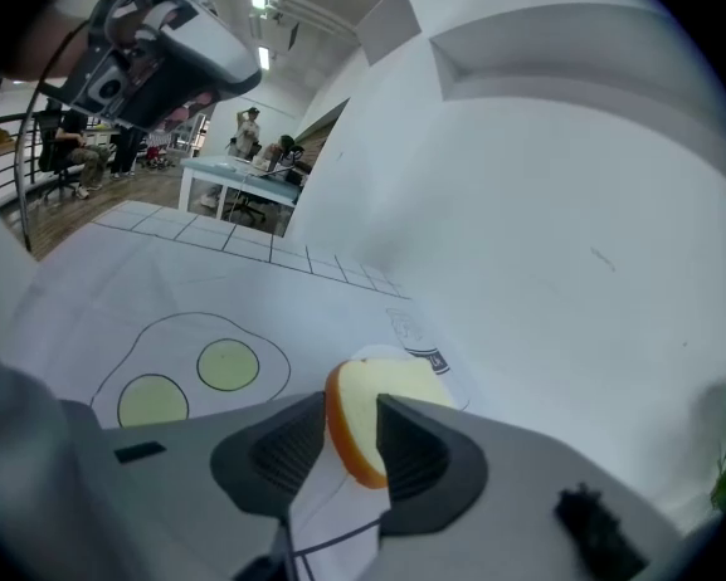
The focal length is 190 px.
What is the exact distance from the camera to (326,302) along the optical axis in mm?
272

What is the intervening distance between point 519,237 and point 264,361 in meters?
0.40

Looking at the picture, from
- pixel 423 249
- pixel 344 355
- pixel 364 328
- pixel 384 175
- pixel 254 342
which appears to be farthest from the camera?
pixel 384 175

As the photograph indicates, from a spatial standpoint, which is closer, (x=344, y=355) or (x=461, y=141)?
(x=344, y=355)

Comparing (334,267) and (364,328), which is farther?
(334,267)

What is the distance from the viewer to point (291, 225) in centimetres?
77.2

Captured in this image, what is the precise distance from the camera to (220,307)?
164 mm

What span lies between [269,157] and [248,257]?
1246 mm

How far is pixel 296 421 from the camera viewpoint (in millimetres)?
72

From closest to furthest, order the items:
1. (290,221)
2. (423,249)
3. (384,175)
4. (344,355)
(344,355) < (423,249) < (384,175) < (290,221)

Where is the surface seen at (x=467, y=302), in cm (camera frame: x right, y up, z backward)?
(19.3, -2.1, -32.8)

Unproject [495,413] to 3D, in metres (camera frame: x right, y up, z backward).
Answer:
(0.217, -0.195, -0.241)

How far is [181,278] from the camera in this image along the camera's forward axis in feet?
0.52

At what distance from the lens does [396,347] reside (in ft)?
0.89

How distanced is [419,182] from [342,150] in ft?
0.77

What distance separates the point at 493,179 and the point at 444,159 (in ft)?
0.52

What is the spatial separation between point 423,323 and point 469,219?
23.1cm

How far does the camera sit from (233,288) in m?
0.19

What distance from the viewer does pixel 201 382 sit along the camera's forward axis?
0.340 ft

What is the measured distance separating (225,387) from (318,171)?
730 millimetres

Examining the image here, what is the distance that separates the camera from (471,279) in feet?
1.08

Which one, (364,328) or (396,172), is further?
(396,172)

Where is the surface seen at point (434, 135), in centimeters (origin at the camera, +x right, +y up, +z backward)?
(20.8, 44.0, -43.9)
